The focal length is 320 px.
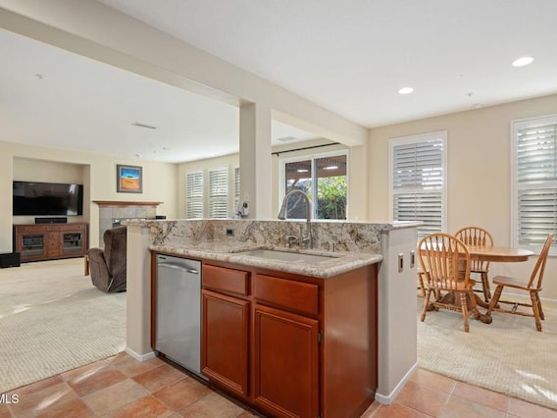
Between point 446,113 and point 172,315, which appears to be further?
point 446,113

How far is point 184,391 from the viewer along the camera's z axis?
2179mm

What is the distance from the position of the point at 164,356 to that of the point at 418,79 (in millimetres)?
3873

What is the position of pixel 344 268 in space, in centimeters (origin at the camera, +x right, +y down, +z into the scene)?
(34, 30, 164)

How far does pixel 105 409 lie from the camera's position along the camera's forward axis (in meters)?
1.99

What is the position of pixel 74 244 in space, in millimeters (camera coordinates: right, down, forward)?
(-4996, 876, 8135)

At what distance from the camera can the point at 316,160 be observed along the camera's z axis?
22.5 ft

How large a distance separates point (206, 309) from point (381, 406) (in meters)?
1.26

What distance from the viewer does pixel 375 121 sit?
5.39 metres

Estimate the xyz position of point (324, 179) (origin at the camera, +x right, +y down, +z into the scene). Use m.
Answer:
(0.96, -0.63, 6.75)

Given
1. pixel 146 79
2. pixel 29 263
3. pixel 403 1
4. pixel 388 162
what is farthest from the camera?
pixel 29 263

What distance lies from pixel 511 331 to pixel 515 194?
6.90 ft

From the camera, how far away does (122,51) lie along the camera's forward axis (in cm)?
251

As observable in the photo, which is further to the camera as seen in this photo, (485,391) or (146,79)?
(146,79)

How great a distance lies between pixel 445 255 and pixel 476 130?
2.50 m

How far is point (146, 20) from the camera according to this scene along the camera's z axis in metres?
2.60

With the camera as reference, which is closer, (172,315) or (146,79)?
(172,315)

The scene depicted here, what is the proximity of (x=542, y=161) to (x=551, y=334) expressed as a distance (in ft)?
7.58

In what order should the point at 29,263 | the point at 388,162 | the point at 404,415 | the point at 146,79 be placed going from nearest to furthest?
1. the point at 404,415
2. the point at 146,79
3. the point at 388,162
4. the point at 29,263

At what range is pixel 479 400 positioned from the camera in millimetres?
1993

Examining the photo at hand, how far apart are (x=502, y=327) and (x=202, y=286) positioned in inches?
120

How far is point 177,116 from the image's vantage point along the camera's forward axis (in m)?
5.29

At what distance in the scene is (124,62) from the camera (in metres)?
2.66
